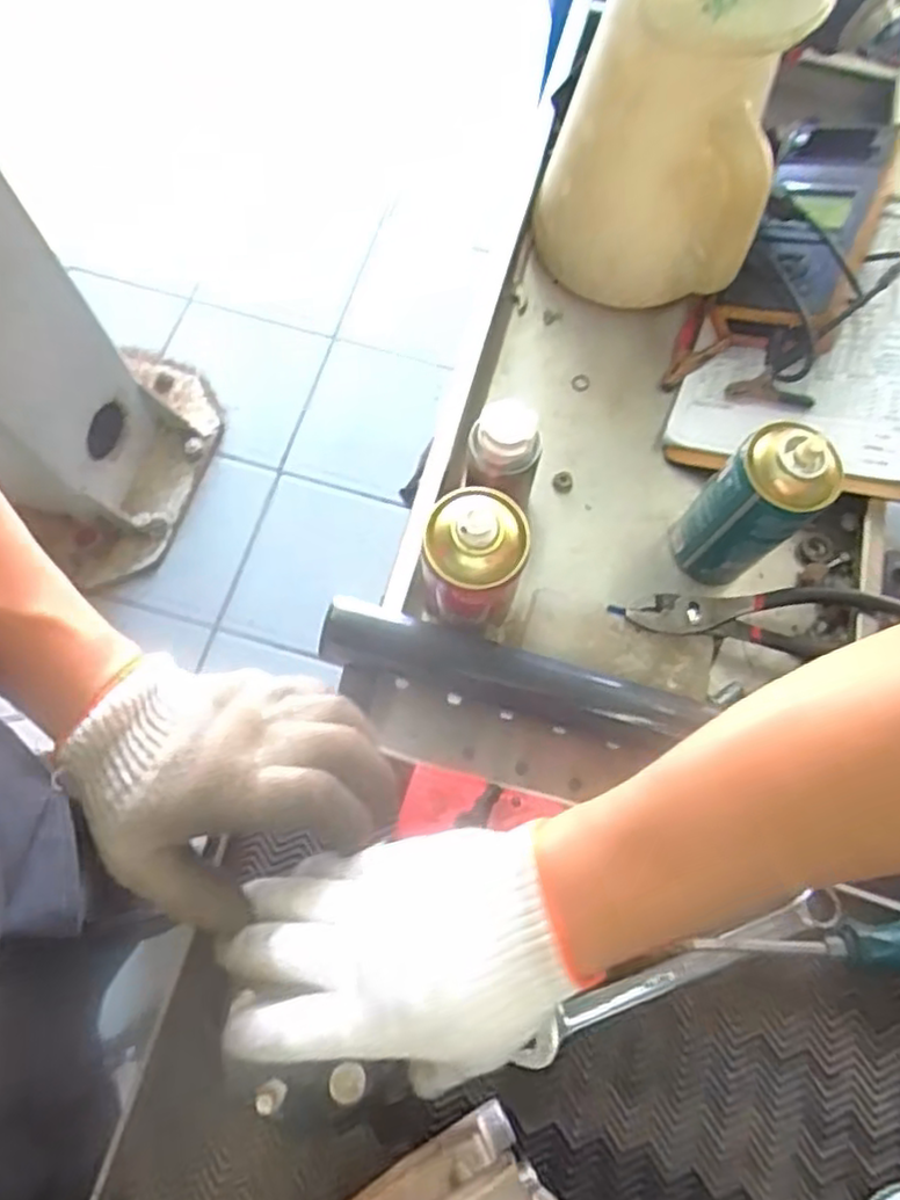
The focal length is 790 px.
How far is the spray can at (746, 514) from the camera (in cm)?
55.1
